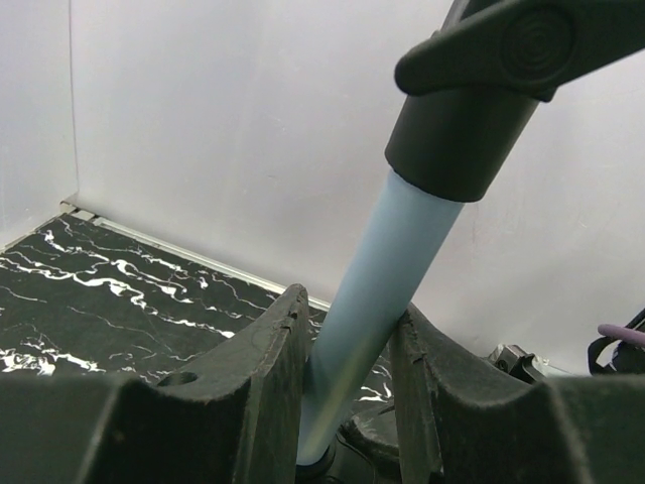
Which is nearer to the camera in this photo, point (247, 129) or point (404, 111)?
point (404, 111)

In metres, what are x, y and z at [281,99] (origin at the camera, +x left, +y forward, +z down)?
(0.051, 0.563, -0.182)

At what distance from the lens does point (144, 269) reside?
0.616 m

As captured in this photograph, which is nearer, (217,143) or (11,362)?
(11,362)

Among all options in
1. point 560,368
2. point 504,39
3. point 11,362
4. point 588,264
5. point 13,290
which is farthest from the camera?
point 560,368

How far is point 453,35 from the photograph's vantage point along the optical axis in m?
0.079

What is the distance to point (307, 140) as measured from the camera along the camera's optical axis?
0.584 metres

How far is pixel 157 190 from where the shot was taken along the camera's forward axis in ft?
2.209

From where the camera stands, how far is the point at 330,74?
536mm

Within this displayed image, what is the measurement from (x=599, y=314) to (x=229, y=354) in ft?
2.360

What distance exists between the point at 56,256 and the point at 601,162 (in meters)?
0.709

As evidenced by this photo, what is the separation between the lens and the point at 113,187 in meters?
0.688

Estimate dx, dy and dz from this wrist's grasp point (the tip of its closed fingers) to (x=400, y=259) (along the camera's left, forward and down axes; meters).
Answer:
(-0.010, -0.044, -0.015)

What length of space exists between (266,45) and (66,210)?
403 millimetres

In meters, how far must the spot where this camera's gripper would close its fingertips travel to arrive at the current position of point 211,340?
0.441

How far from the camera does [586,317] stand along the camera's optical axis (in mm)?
651

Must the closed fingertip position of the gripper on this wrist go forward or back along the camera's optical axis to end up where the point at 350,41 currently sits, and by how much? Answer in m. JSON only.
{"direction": "forward", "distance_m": 0.364}

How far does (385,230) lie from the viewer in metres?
0.104

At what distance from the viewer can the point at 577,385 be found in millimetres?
34

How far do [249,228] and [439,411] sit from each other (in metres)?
0.620

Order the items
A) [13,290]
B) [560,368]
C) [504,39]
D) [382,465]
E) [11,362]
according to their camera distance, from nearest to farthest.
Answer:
[504,39] < [382,465] < [11,362] < [13,290] < [560,368]

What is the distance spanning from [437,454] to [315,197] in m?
0.562

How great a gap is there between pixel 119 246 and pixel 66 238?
6.7 cm

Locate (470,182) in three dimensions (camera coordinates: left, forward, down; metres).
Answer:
(-0.032, 0.092, -0.013)

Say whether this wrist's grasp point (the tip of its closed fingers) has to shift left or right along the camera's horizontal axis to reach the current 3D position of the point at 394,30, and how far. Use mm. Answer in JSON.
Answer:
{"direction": "right", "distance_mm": 75}

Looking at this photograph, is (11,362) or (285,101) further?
(285,101)

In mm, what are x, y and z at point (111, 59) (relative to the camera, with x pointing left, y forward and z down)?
(273, 585, -236)
